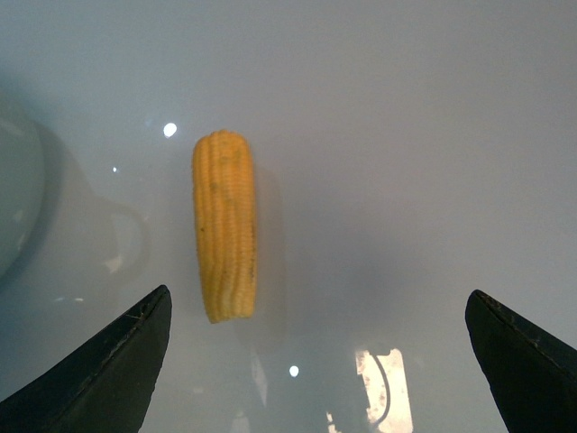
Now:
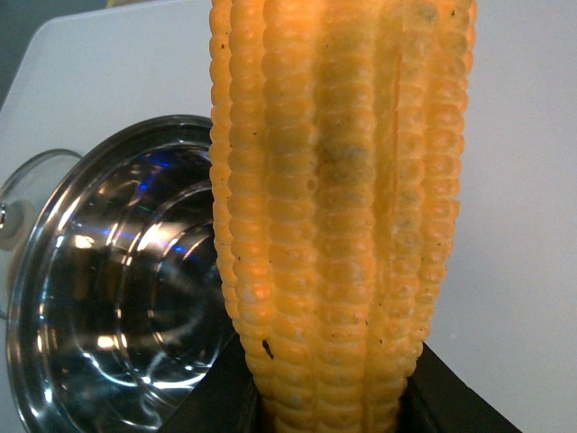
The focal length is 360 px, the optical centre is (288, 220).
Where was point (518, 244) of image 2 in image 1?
[155, 91]
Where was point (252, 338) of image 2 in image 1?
moved
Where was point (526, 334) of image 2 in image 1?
[164, 146]
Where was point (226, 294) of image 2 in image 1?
moved
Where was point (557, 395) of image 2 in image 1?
[184, 176]
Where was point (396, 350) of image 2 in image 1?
moved
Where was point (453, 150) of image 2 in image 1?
moved
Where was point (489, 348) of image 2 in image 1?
[141, 164]
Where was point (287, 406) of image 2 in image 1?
moved
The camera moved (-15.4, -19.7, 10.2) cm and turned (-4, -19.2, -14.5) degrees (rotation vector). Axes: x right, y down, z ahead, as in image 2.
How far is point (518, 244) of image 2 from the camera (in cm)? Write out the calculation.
Match in image 1: (155, 91)
Lens distortion: small
Without the rotation = (155, 91) rotated by (4, 19.2, 14.5) degrees = (316, 55)
Disparity in x = 316 − 518 = -202 px
Pixels from centre = 316 − 288 = 28 px
Depth = (focal length × move right − pixels from centre × move ahead) ÷ disparity = (360 × (-15.4) − 28 × 10.2) ÷ (-202) = (-5544 − 285.6) ÷ (-202) = -5829.6 ÷ (-202) = 28.9 cm
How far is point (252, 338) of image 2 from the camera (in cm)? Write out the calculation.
Match in image 1: it moved, so can't triangulate
Depth ≈ 6.5 cm
